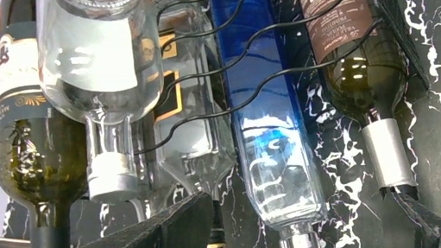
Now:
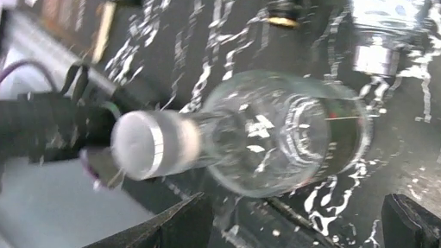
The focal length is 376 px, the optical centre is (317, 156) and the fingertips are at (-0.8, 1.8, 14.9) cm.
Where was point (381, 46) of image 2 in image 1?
[299, 233]
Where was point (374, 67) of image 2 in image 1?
out of view
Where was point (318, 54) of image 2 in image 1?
out of view
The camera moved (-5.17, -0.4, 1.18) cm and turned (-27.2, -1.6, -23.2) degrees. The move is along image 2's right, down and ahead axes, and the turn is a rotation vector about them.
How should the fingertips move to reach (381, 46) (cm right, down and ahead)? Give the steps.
In image 1: (299, 233)
Lens distortion: small
Without the rotation = (299, 233) rotated by (27.2, 1.6, 23.2) degrees = (317, 44)
Parallax in x = 317 - 381 = -64 px
Pixels from centre = 317 - 317 = 0 px
Depth = (focal length · move right - pixels from centre · move ahead) / parallax = (376 · (-5.17) - 0 · 1.18) / (-64) = (-1943.92 - 0) / (-64) = -1943.92 / (-64) = 30.4 cm
Right of the camera = (x - centre x) · depth / focal length = (381 - 317) · 30.4 / 376 = 5.2 cm
Down from the camera = (y - centre y) · depth / focal length = (46 - 156) · 30.4 / 376 = -8.9 cm
From the fingertips = (right, down, depth) - fingertips = (5.2, -8.9, 30.4) - (-0.8, 1.8, 14.9) = (6.0, -10.7, 15.5) cm
Is that point where the fingertips would close? no
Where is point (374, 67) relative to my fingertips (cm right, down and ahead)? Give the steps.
In image 1: out of view, so can't triangulate
Depth by eye ≈ 29.9 cm
Right of the camera = (x - centre x) · depth / focal length = (374 - 317) · 29.9 / 376 = 4.5 cm
Down from the camera = (y - centre y) · depth / focal length = (67 - 156) · 29.9 / 376 = -7.1 cm
From the fingertips = (right, down, depth) - fingertips = (4.5, -7.1, 29.9) - (-0.8, 1.8, 14.9) = (5.3, -8.9, 15.0) cm
Is that point where the fingertips would close? no
